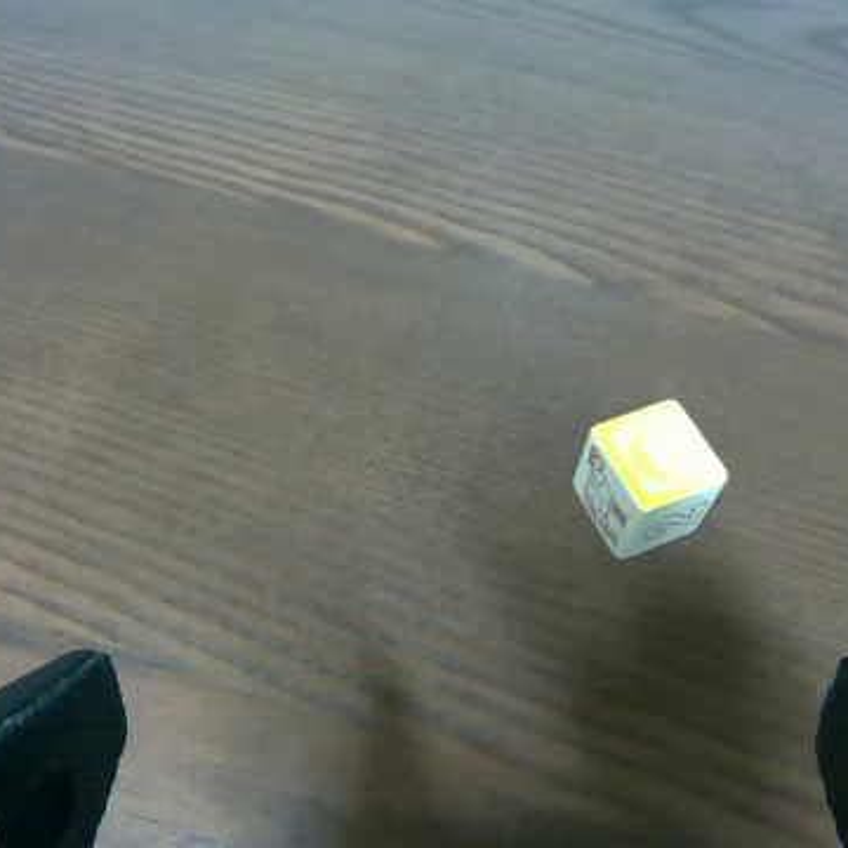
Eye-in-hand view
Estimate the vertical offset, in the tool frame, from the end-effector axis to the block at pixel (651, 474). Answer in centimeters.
It's 3.1 centimeters down.
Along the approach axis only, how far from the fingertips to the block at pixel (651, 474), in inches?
Approximately 4.4 inches.
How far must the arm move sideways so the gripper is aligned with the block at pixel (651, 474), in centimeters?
Around 5.1 centimeters to the right.
